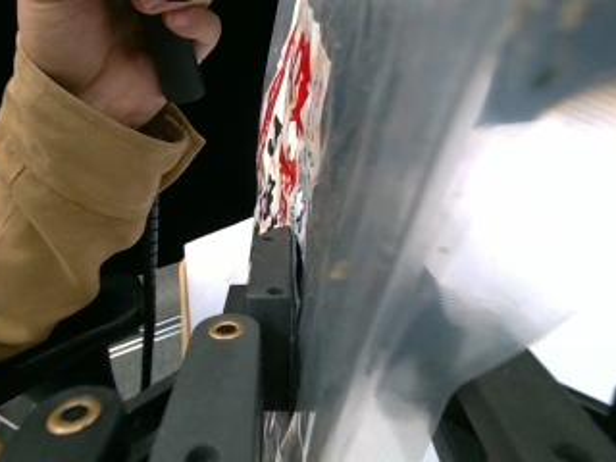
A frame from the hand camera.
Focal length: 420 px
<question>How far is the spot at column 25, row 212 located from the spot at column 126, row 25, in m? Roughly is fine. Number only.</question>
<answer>0.13</answer>
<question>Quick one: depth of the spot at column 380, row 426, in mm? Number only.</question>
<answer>71</answer>
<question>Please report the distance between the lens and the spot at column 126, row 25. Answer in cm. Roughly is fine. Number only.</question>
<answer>21</answer>
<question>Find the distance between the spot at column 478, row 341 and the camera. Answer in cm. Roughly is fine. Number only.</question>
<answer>6</answer>
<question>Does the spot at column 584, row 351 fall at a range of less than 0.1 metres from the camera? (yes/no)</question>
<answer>no</answer>
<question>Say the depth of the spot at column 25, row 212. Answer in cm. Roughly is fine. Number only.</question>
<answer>25</answer>
